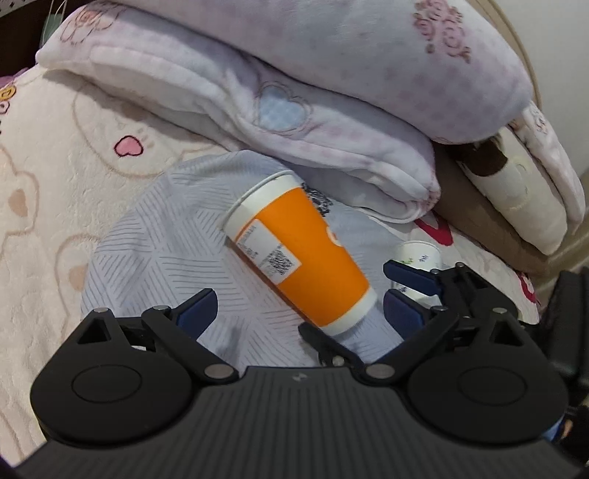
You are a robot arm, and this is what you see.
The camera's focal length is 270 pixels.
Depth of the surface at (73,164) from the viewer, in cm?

21.2 centimetres.

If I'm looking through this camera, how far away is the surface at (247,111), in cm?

It's roughly 29.4 centimetres from the lens.

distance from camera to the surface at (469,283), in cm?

It's about 18.2 centimetres away.

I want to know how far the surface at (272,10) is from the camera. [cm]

20.4 centimetres, roughly.

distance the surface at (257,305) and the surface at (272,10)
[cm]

I'd say 28.0 centimetres.

